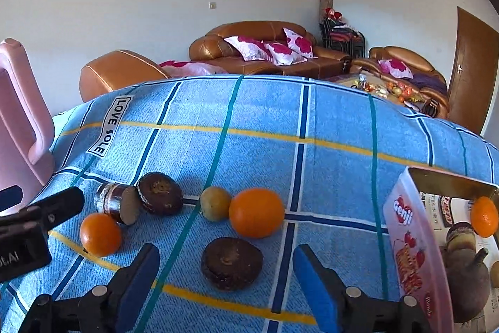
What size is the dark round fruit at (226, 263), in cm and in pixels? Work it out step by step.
True size ≈ 3.6 cm
Endpoints: (200, 263), (262, 263)
Size in the image = 262 - 200 = 62 px
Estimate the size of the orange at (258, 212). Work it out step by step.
True size ≈ 3.8 cm
Endpoints: (230, 219), (283, 206)
Size in the image = sqrt((283 - 230)^2 + (219 - 206)^2) = 55 px
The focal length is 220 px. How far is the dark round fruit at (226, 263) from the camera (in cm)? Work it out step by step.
Distance from the camera = focal length * true size / size in the image = 220 * 3.6 / 62 = 12.8 cm
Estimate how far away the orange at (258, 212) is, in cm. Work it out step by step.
Distance from the camera = focal length * true size / size in the image = 220 * 3.8 / 55 = 15.2 cm
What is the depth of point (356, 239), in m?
0.142
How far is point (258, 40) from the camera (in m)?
2.062
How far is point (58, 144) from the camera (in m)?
0.285
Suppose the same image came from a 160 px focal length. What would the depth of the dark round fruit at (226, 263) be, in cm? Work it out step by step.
Distance from the camera = focal length * true size / size in the image = 160 * 3.6 / 62 = 9.3 cm
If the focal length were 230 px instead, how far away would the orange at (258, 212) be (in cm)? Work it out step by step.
Distance from the camera = focal length * true size / size in the image = 230 * 3.8 / 55 = 15.9 cm
